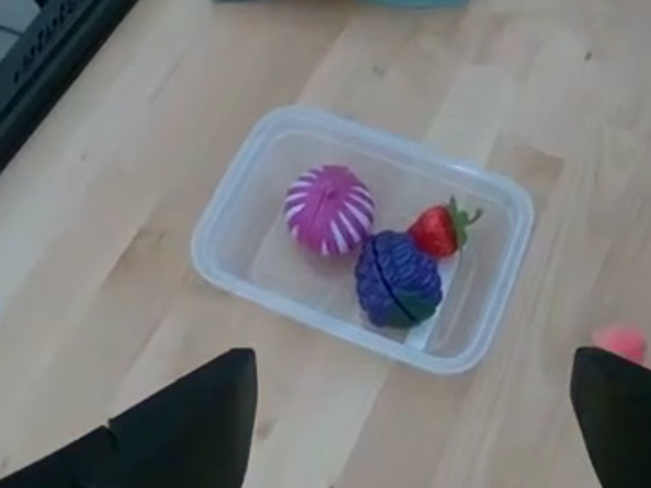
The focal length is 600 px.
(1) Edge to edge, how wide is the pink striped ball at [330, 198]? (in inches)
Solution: My estimate is 2.2 inches.
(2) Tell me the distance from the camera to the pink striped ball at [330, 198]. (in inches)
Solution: Somewhere near 13.9 inches.
